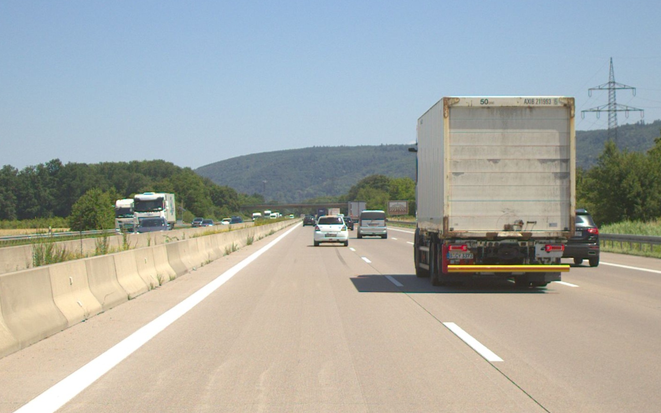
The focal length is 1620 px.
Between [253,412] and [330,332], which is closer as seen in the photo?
[253,412]

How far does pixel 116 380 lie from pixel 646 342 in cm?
739

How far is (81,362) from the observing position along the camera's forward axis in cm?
1657

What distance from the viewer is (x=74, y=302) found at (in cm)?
2196

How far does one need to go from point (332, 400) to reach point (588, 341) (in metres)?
7.03

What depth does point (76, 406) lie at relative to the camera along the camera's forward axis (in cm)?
1283

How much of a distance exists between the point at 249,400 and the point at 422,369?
9.95ft

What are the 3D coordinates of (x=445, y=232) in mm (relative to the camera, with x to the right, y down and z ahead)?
(2529, 560, 35505)

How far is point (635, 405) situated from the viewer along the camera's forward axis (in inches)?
512

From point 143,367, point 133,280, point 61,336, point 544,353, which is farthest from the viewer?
point 133,280

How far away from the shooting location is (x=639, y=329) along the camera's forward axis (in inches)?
837

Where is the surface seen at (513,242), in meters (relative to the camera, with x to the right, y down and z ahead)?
(3.45, 0.66, 30.43)

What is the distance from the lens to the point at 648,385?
1444cm

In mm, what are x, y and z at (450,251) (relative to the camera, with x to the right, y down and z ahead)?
(2496, 940, 33608)

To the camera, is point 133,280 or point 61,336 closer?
point 61,336

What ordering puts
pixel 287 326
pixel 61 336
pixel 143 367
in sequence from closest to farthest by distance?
1. pixel 143 367
2. pixel 61 336
3. pixel 287 326

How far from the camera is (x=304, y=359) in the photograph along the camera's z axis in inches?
670

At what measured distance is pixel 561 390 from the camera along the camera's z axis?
46.1 feet

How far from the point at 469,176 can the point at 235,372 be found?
15110mm

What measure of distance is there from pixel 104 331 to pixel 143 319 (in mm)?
2232

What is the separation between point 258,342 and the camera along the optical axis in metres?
19.2

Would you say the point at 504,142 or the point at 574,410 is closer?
the point at 574,410

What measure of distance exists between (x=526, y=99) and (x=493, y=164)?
1356mm
